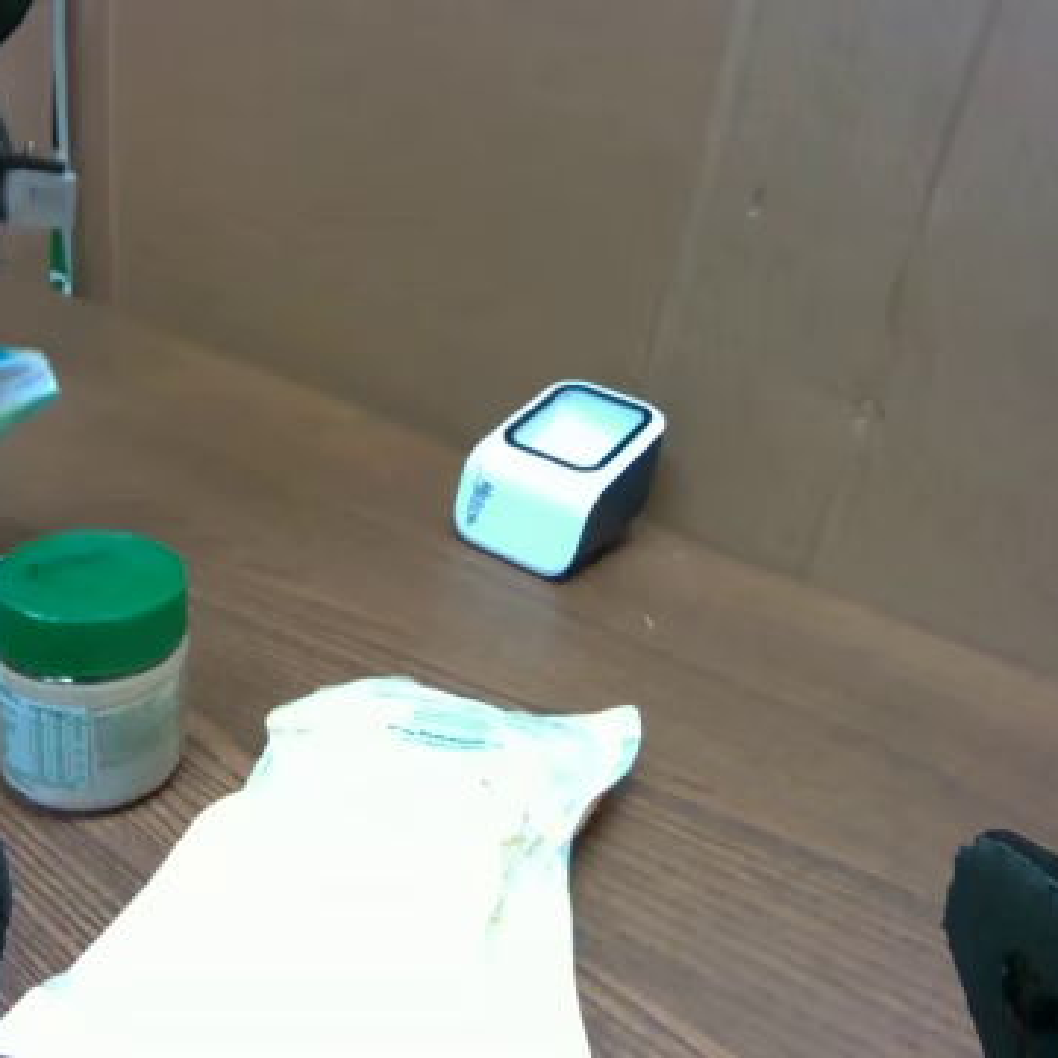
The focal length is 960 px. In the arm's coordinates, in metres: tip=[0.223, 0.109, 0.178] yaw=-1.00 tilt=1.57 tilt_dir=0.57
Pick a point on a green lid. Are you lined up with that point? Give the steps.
Green lid: at (86, 589)
Spot straight below the gripper: below the picture
Gap right in the picture ≈ -0.126 m
Gap up in the picture ≈ 0.216 m
Picture right, in the arm's axes = (cos(yaw), sin(yaw)) = (cos(-1.00), sin(-1.00)) = (0.540, -0.841)
Picture up, in the arm's axes = (-sin(yaw), cos(yaw)) = (0.841, 0.540)
Move = gap right × picture right + gap up × picture up = -0.126 × (0.540, -0.841) + 0.216 × (0.841, 0.540) = (0.114, 0.223) m
Goal = tip + move = (0.223, 0.109) + (0.114, 0.223) = (0.337, 0.332) m
Length of the move = √(0.114² + 0.223²) = 0.250 m
Lined up (within 0.02 m)? 0.250 ≥ 0.02, so no
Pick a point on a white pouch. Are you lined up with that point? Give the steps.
White pouch: at (348, 921)
Spot straight below the gripper: below the picture
Gap right in the picture ≈ -0.019 m
Gap up in the picture ≈ 0.141 m
Picture right, in the arm's axes = (cos(yaw), sin(yaw)) = (cos(-1.00), sin(-1.00)) = (0.540, -0.841)
Picture up, in the arm's axes = (-sin(yaw), cos(yaw)) = (0.841, 0.540)
Move = gap right × picture right + gap up × picture up = -0.019 × (0.540, -0.841) + 0.141 × (0.841, 0.540) = (0.108, 0.092) m
Goal = tip + move = (0.223, 0.109) + (0.108, 0.092) = (0.331, 0.201) m
Length of the move = √(0.108² + 0.092²) = 0.142 m
Lined up (within 0.02 m)? 0.142 ≥ 0.02, so no
